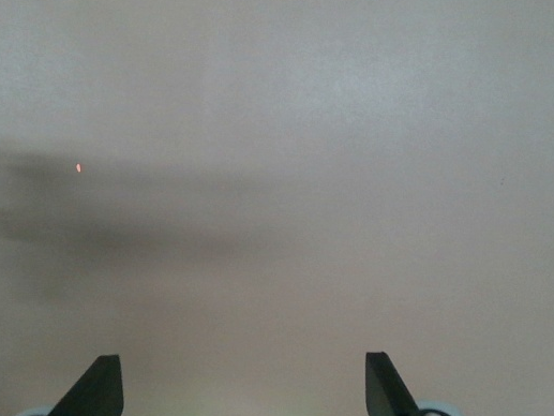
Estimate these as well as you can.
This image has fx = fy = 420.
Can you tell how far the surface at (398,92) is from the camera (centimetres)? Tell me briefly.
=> About 62.0 centimetres.
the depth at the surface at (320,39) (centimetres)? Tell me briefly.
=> 60.7 centimetres, roughly.
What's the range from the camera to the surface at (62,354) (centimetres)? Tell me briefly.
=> Looks like 72.7 centimetres.
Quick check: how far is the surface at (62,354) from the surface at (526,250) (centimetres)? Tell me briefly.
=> Looks like 80.7 centimetres.
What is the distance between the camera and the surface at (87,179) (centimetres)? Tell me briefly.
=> Roughly 66.0 centimetres.
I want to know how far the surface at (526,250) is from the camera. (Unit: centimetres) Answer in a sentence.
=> I'd say 66.5 centimetres.
